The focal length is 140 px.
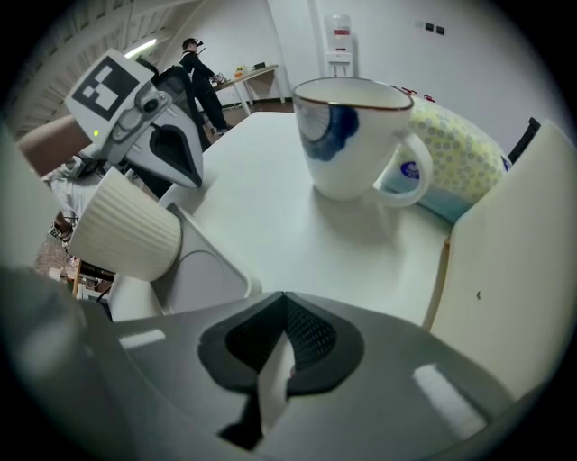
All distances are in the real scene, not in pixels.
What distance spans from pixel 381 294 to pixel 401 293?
1.8 cm

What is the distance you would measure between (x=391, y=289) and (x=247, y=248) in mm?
133

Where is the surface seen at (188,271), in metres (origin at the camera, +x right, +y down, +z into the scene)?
(-0.099, 0.045, 0.115)

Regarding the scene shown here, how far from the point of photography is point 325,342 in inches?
2.11

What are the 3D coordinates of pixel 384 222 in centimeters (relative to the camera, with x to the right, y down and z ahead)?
(9.0, -0.4, 11.2)

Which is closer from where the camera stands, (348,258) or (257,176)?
(348,258)

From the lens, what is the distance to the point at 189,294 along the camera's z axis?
10.4 cm

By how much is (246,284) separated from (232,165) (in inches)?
7.09

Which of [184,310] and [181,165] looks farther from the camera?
[181,165]

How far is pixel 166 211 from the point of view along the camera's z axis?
125 millimetres

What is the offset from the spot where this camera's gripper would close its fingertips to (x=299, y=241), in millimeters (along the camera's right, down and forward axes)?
(18, -39, 15)

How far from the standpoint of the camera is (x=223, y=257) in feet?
0.367

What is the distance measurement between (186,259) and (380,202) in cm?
19.2

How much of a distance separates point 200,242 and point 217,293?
5.6cm

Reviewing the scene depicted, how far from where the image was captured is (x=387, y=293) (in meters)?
0.088

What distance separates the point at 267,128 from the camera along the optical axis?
0.226 metres

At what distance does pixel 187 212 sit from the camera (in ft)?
0.562

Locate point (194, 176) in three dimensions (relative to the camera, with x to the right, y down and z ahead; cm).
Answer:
(-12.4, -6.6, 15.4)

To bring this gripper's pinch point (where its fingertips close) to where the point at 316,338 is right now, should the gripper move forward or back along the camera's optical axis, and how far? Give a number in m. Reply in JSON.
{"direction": "back", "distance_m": 0.046}

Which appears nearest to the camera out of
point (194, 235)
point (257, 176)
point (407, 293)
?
point (407, 293)

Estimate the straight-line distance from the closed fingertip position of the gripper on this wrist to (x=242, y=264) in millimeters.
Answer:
43

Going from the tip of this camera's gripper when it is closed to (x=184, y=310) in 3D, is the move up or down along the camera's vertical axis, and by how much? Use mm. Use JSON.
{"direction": "down", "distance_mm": 29}

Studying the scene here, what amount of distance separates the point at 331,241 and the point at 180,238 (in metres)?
0.161

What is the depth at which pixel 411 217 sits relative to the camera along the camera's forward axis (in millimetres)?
107

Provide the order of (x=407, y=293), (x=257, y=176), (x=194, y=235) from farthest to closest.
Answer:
(x=257, y=176)
(x=194, y=235)
(x=407, y=293)

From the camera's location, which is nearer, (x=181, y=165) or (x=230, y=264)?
(x=230, y=264)

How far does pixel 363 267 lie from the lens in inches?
3.98
